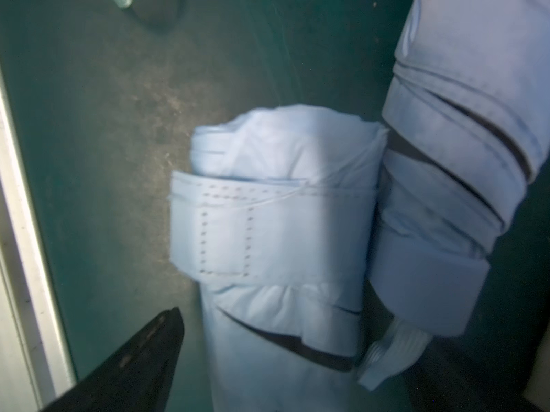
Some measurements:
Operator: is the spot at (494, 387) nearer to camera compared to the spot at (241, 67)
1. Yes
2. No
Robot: 1
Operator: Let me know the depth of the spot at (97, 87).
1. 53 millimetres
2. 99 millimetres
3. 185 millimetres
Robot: 2
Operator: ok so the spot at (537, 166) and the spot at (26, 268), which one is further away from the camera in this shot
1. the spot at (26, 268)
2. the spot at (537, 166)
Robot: 1
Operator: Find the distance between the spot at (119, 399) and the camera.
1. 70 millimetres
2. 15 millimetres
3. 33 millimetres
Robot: 1
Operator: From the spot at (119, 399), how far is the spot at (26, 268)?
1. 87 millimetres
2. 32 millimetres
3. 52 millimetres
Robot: 1
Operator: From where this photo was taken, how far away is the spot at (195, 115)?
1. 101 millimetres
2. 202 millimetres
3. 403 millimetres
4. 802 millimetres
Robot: 1
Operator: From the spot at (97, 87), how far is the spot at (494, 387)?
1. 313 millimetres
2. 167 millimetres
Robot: 2
